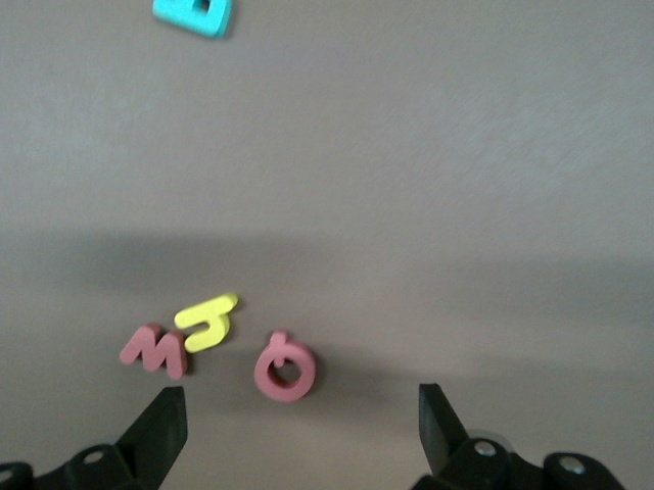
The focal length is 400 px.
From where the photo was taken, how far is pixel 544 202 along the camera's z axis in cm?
20.2

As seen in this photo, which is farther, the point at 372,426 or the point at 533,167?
the point at 372,426

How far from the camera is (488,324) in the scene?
212 mm

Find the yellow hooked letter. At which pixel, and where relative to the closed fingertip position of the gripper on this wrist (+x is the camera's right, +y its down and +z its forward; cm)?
[222, 327], offset (-4.6, -1.7, 4.5)

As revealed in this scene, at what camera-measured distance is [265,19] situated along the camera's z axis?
19.7cm

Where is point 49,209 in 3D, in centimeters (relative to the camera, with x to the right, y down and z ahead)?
(-15.2, -2.0, 21.3)

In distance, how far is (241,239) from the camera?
0.211m

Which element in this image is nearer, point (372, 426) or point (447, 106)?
point (447, 106)

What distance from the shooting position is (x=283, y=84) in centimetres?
20.0

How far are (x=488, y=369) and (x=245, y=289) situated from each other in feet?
0.458

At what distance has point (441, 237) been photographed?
20.7cm

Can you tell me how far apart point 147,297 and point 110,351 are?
40mm

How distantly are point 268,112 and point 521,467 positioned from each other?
0.593 ft

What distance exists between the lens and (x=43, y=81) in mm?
205

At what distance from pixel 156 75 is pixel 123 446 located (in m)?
0.174

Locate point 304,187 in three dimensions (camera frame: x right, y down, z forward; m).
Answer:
(-0.013, -0.031, 0.207)

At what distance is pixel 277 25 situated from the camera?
0.646 feet
